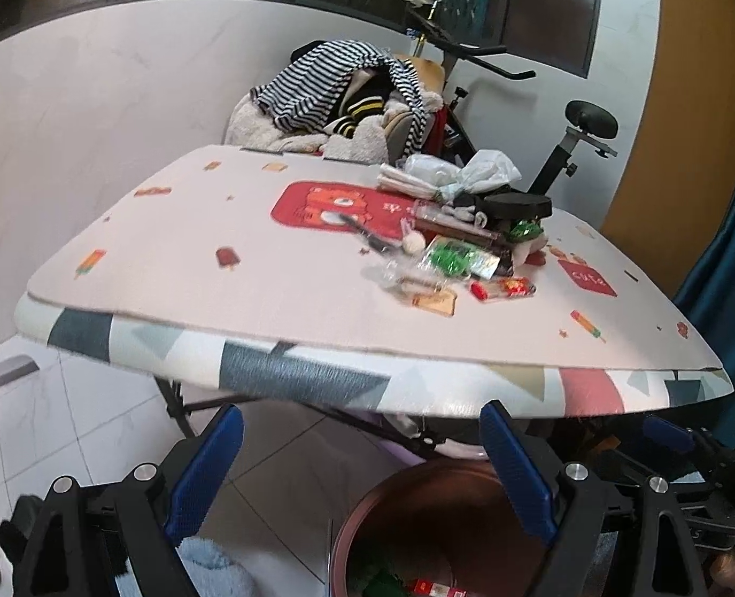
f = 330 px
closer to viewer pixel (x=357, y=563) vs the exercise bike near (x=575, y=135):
pixel (x=357, y=563)
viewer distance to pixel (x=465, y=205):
43cm
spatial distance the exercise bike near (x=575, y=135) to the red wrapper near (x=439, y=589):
128cm
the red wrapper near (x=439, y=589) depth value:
34cm
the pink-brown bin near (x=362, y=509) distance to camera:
27cm
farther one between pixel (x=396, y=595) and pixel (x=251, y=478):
pixel (x=251, y=478)
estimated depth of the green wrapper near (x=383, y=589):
35cm
